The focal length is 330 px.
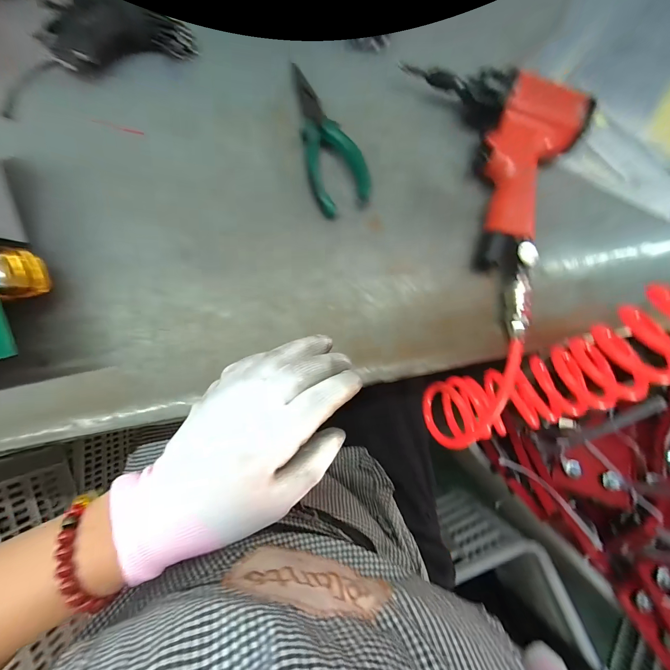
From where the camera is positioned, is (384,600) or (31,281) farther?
(31,281)

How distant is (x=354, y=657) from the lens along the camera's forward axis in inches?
5.94

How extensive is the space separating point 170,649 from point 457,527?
0.884m

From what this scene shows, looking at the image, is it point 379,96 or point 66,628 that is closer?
point 66,628

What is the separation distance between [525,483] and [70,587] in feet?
2.292

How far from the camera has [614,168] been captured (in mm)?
332

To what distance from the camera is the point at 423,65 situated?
315 millimetres

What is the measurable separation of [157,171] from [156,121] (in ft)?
0.164

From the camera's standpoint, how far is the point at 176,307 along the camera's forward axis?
298 mm

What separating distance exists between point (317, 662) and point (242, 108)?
41.2 centimetres

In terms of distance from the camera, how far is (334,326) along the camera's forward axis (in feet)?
0.988

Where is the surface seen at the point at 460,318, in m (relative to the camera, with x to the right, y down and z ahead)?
(0.119, -0.015, 0.307)

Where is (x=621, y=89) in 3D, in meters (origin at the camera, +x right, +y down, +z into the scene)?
(0.297, -0.254, 0.338)

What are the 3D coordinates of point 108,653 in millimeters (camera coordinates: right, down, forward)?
(-102, 144, 147)

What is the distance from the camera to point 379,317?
0.307m

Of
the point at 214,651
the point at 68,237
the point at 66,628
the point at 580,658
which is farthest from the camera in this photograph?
the point at 580,658

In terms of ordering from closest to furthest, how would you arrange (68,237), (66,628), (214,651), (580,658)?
1. (214,651)
2. (66,628)
3. (68,237)
4. (580,658)

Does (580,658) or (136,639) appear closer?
(136,639)

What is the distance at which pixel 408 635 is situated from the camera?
0.186 m

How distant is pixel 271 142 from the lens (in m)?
0.314

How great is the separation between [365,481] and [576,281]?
0.306 metres

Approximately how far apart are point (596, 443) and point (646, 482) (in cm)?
12.4

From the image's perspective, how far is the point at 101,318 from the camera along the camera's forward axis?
0.950 ft
